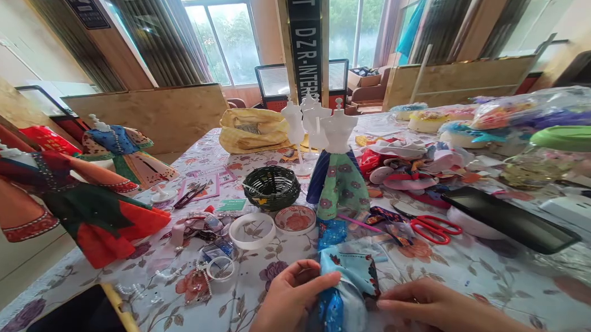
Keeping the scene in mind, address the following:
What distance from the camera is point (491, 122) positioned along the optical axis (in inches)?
20.03

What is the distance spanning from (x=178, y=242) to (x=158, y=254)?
0.121 feet

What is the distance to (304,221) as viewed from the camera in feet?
1.153

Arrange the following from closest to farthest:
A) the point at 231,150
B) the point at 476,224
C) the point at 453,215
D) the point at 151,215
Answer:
1. the point at 476,224
2. the point at 453,215
3. the point at 151,215
4. the point at 231,150

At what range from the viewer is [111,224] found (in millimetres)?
311

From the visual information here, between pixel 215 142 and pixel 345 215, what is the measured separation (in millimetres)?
765

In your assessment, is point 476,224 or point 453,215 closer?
point 476,224

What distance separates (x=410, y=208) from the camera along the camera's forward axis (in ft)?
1.164

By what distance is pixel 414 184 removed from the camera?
15.14 inches

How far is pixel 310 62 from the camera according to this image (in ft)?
6.998

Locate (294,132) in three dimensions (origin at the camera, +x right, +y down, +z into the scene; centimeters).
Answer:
(-0.1, -10.4, 44.4)

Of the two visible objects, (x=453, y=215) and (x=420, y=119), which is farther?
(x=420, y=119)

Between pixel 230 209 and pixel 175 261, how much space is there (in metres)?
0.144

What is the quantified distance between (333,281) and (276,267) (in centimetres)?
11.7

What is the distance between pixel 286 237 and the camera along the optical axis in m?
0.318

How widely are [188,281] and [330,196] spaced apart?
0.285 m

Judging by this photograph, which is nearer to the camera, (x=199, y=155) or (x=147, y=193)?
(x=147, y=193)

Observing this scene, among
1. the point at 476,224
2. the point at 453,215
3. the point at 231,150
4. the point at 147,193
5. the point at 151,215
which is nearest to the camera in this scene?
the point at 476,224

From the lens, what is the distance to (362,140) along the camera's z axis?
709mm

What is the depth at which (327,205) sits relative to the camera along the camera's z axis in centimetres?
32.2

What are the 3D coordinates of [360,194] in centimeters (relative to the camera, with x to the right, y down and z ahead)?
(12.2, 7.3, 33.3)

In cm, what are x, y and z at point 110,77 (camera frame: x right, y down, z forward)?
(-204.7, -128.6, 217.5)

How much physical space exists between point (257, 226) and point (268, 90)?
2999 mm
